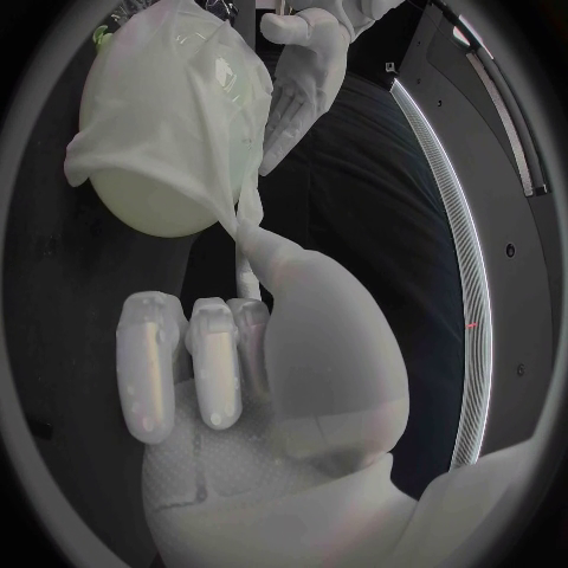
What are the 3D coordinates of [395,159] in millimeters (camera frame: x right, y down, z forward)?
(902, -775, 898)

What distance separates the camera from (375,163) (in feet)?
2.806

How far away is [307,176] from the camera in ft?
2.473

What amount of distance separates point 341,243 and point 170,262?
2.107ft

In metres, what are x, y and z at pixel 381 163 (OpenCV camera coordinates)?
(0.714, -0.672, 0.862)

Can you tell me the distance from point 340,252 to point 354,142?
30.90 inches

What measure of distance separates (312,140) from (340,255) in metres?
0.669

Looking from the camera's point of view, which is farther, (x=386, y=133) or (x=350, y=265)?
(x=386, y=133)

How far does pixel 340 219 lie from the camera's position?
27.66 inches

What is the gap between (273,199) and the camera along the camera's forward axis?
0.687 metres

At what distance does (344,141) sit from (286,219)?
74.4cm

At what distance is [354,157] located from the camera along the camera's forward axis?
0.847m

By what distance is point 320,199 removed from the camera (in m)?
0.721

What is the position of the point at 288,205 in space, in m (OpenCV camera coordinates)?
(0.039, -0.284, 0.687)

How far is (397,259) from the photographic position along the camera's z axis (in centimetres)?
68.9

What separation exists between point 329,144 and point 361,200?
0.391m

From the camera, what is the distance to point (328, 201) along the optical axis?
723mm

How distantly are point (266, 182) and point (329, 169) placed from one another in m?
0.376

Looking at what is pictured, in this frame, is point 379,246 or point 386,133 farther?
point 386,133

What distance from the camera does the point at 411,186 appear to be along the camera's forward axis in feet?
2.756
